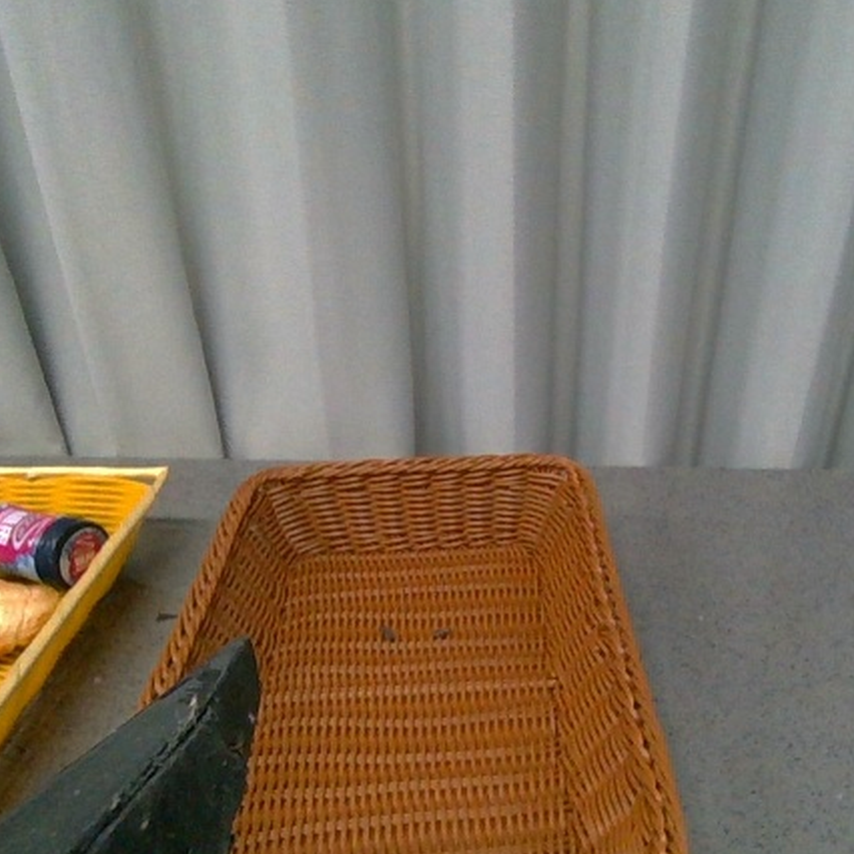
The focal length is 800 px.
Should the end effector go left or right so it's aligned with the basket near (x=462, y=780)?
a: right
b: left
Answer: b
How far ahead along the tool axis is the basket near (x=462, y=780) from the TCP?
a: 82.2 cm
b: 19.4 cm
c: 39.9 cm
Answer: b
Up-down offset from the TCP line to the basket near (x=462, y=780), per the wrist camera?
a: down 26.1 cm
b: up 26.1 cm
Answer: a
